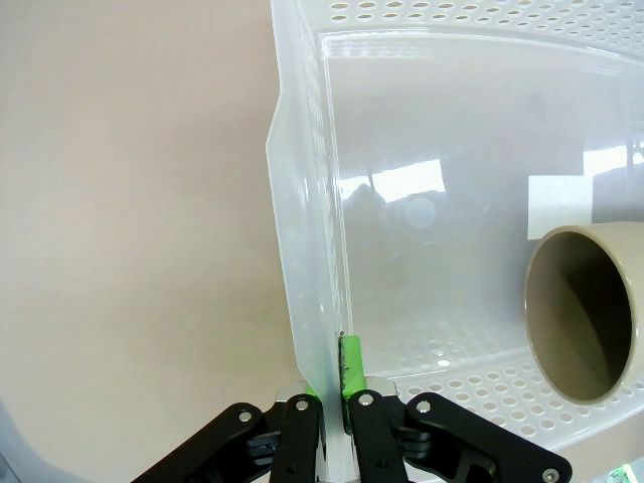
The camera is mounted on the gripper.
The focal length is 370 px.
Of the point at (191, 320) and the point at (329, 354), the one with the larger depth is the point at (191, 320).
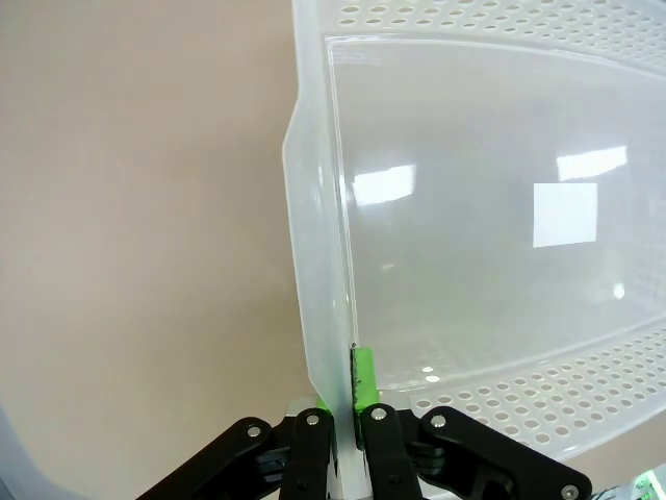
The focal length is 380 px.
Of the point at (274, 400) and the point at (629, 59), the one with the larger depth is the point at (274, 400).
